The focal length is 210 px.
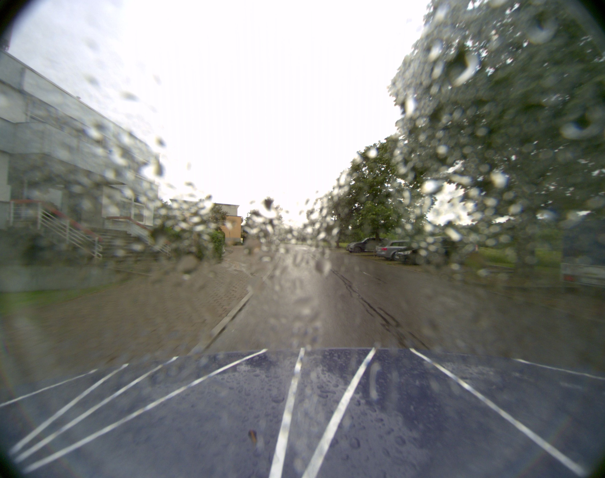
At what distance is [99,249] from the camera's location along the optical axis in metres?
9.50

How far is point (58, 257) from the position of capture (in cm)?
1049

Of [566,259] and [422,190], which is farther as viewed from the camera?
[422,190]

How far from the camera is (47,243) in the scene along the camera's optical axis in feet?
27.6

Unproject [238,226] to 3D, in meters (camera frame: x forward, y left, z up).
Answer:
(54.36, 16.59, 3.80)

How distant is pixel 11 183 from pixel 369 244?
23961mm

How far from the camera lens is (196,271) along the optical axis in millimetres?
10296

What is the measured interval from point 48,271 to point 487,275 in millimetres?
17239

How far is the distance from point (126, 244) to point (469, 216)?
58.2ft

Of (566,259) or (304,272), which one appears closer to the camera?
(566,259)

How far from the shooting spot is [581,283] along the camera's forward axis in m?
5.17

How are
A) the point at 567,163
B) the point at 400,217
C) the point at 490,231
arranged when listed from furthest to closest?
1. the point at 400,217
2. the point at 490,231
3. the point at 567,163

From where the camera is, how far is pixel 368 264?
13.5 m

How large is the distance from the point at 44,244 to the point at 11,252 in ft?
3.69

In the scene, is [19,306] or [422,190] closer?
[19,306]

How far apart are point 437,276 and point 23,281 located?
1646 centimetres

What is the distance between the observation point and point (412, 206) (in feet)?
63.6

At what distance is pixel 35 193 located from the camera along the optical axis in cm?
1283

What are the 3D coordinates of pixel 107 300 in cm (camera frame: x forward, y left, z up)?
(545, 504, -153)

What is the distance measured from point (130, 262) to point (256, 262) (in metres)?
6.89

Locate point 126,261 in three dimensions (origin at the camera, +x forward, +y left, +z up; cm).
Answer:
(983, 821, -94)

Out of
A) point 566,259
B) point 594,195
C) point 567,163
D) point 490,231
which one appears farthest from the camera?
point 490,231

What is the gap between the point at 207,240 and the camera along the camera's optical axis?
13533mm
